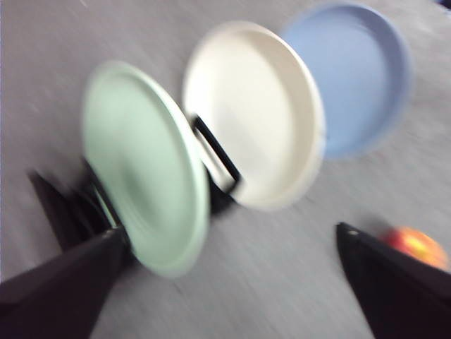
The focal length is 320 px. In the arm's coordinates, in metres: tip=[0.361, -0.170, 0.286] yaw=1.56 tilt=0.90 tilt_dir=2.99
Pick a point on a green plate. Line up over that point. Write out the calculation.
Green plate: pixel (144, 166)
Where the gripper would land: (190, 314)
Offset right in the picture ≈ -0.058 m
Offset up in the picture ≈ 0.121 m
Picture right, in the arm's axes = (cos(yaw), sin(yaw)) = (cos(1.56), sin(1.56)) = (0.011, 1.000)
Picture up, in the arm's axes = (-sin(yaw), cos(yaw)) = (-1.000, 0.011)
Move = offset right · picture right + offset up · picture up = -0.058 · (0.011, 1.000) + 0.121 · (-1.000, 0.011) = (-0.122, -0.057) m
New position = tip + move = (0.361, -0.170) + (-0.122, -0.057) = (0.239, -0.227) m
Length of the move = √((-0.122)² + (-0.057)²) = 0.135 m
Lined up before moving (within 0.02 m)? 0.135 ≥ 0.02, so no
